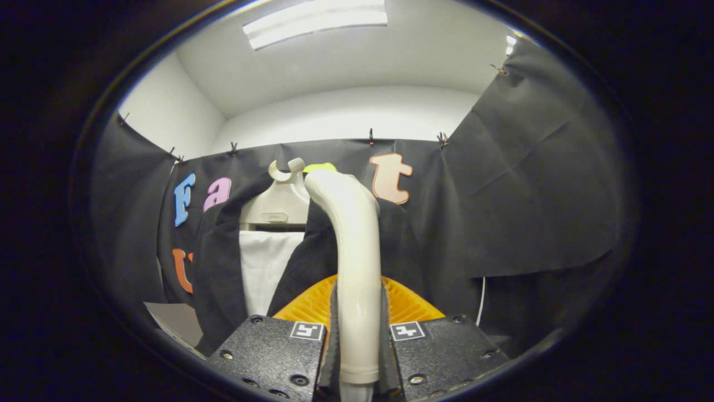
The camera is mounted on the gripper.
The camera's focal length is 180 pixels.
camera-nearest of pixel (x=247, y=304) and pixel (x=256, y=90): pixel (x=247, y=304)
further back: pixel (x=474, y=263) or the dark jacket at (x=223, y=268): pixel (x=474, y=263)
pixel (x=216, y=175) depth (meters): 0.73
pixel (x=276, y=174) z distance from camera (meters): 0.29
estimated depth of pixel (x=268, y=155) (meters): 0.81
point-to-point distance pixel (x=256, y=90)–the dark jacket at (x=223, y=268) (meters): 1.78
